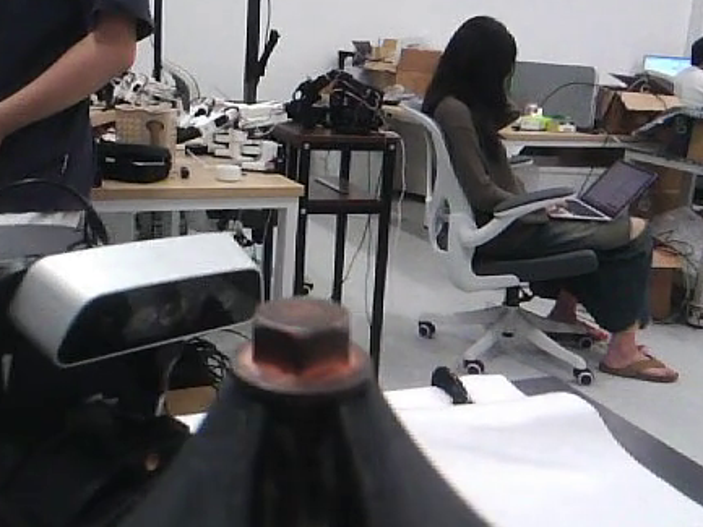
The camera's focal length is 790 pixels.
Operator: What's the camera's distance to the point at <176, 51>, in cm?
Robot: 407 cm
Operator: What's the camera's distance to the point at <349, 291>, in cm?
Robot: 317 cm
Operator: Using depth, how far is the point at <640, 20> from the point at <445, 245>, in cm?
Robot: 313 cm
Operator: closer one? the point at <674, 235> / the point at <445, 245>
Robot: the point at <445, 245>
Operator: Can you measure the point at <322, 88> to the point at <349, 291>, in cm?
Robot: 117 cm
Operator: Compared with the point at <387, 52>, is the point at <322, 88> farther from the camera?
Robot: no
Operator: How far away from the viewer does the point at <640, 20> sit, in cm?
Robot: 517 cm
